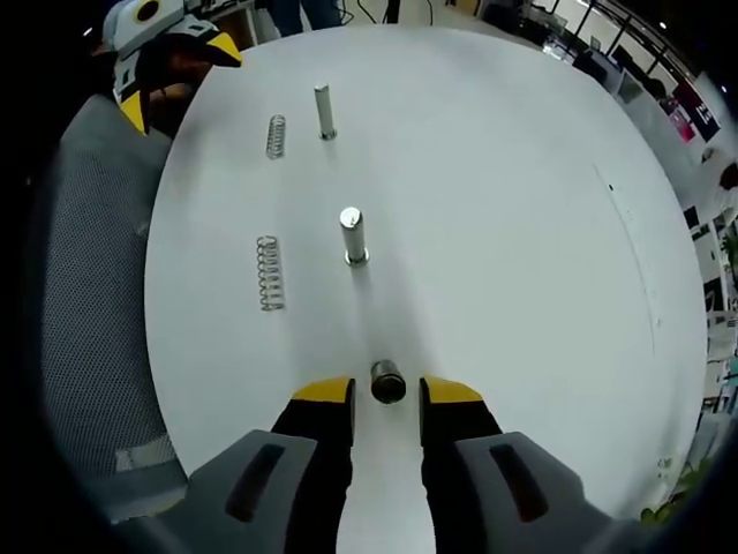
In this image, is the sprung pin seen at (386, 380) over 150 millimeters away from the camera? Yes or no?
No.

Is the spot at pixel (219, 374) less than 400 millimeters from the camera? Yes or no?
Yes.

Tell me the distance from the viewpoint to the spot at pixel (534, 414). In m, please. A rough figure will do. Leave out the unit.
0.14

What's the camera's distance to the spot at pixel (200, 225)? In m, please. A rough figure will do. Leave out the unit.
0.18

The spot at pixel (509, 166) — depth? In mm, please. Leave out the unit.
206

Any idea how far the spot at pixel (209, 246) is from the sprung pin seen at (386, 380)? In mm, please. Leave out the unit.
176

